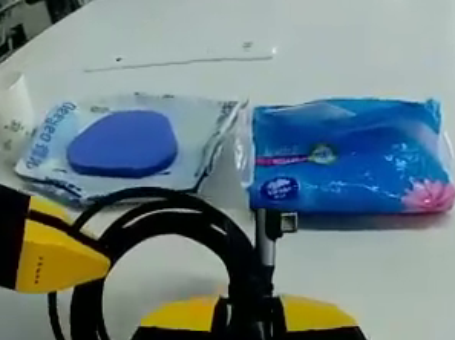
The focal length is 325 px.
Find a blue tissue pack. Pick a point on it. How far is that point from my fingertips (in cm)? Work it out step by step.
Where the fingertips would meet: at (267, 286), depth ≈ 12.8 cm
Blue tissue pack: at (349, 155), depth ≈ 20.6 cm
Forward = object depth − fingertip depth = 20.6 − 12.8 = 7.8 cm
Right of the fingertips ≈ 6.0 cm
Down from the fingertips ≈ -5.4 cm
Straight-line distance = √(forward² + right² + down²) = √(7.8² + 6.0² + (-5.4)²) = 11.2 cm
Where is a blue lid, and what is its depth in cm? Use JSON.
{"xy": [126, 144], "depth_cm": 27.0}
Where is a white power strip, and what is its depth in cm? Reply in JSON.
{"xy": [184, 59], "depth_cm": 41.9}
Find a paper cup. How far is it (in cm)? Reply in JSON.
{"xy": [8, 117], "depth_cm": 26.8}
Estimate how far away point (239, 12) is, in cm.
54.1
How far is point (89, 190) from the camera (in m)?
0.244
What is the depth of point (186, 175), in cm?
23.5
